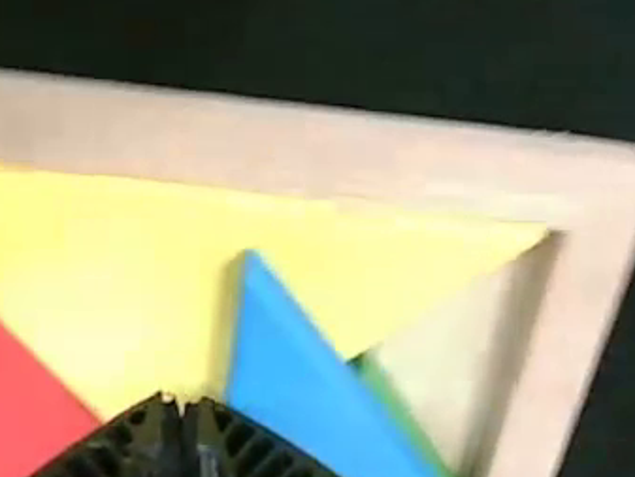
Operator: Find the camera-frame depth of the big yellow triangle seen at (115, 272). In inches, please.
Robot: 5.1
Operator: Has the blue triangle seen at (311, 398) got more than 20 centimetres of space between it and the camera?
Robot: nope
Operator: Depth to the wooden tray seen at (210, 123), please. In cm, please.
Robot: 12.1
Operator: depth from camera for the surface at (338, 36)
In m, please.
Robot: 0.119
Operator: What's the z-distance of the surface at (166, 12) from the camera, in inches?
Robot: 4.6
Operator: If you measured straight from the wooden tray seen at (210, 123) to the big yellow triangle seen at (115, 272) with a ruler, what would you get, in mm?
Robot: 28
